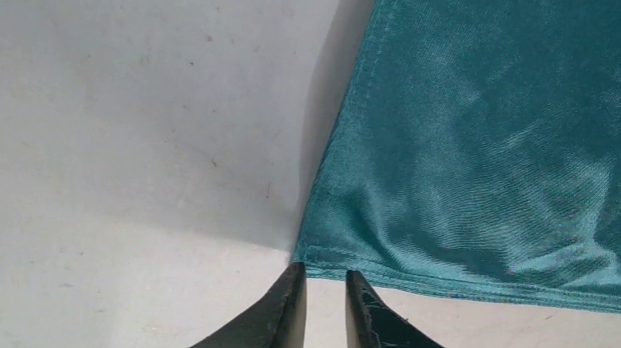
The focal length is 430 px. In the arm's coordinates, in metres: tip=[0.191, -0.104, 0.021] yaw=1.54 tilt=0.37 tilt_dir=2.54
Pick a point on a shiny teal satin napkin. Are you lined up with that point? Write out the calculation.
Shiny teal satin napkin: pixel (533, 177)
Going straight down, the gripper lands at: (316, 259)
Error right in the image ≈ 0.082 m
Error up in the image ≈ 0.026 m
Image right, in the arm's axes = (cos(yaw), sin(yaw)) = (cos(1.54), sin(1.54)) = (0.031, 1.000)
Image up, in the arm's axes = (-sin(yaw), cos(yaw)) = (-1.000, 0.031)
Move = error right · image right + error up · image up = 0.082 · (0.031, 1.000) + 0.026 · (-1.000, 0.031) = (-0.023, 0.083) m
New position = tip + move = (0.191, -0.104) + (-0.023, 0.083) = (0.168, -0.021) m
Length of the move = √((-0.023)² + 0.083²) = 0.086 m
Lined up (within 0.02 m)? 0.086 ≥ 0.02, so no
